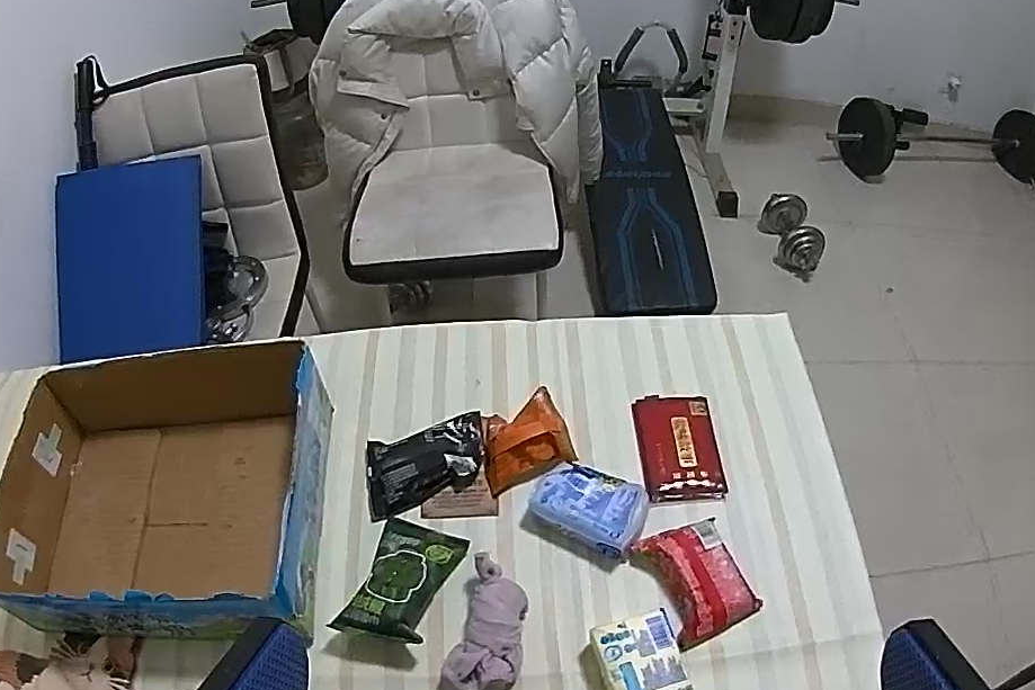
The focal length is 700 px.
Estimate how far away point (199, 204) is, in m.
1.018
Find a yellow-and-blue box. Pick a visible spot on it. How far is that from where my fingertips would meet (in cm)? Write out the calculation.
Where the fingertips would meet: at (595, 614), depth ≈ 12.9 cm
Yellow-and-blue box: at (645, 675), depth ≈ 50.7 cm
Ahead = object depth − fingertip depth = 50.7 − 12.9 = 37.8 cm
Right of the fingertips ≈ 4.2 cm
Down from the fingertips ≈ 15.7 cm
Total distance = √(ahead² + right² + down²) = √(37.8² + 4.2² + 15.7²) = 41.1 cm
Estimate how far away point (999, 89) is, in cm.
217.5
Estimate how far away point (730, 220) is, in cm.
196.8
